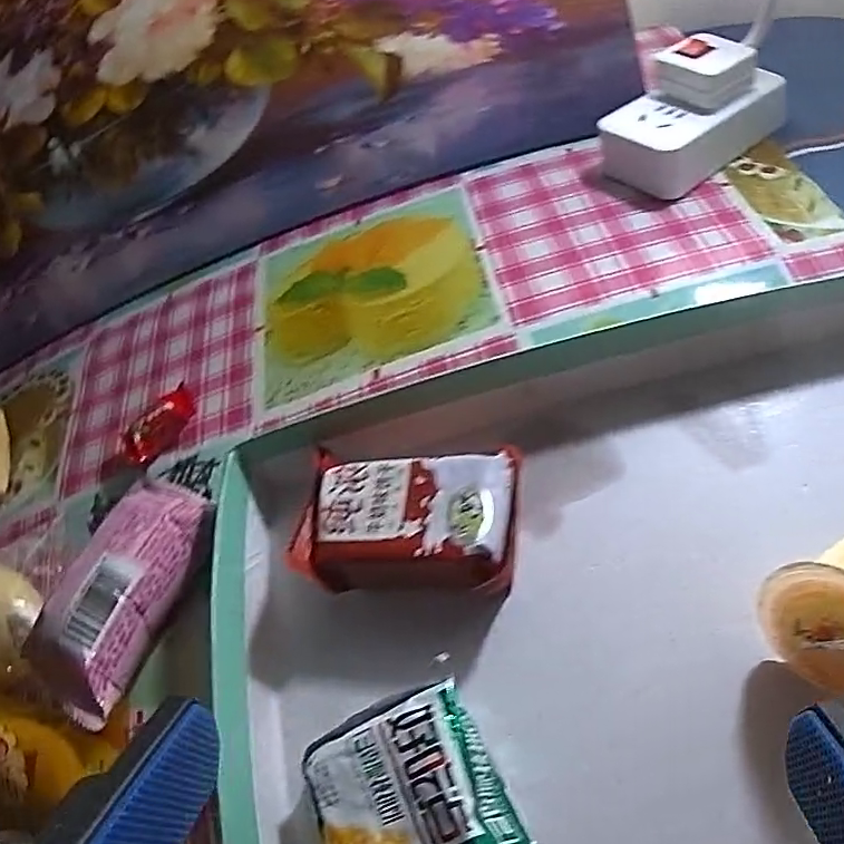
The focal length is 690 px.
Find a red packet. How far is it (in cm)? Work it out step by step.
Pixel: (413, 530)
Edge pixels: (403, 588), (405, 459)
Size in the image = sqrt((405 - 403)^2 + (588 - 459)^2) = 129 px
Actual size ≈ 4.4 cm
Depth = focal length * actual size / size in the image = 690 * 4.4 / 129 = 23.5 cm
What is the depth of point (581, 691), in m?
0.209
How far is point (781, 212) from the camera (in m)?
0.290
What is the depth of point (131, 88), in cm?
28.7
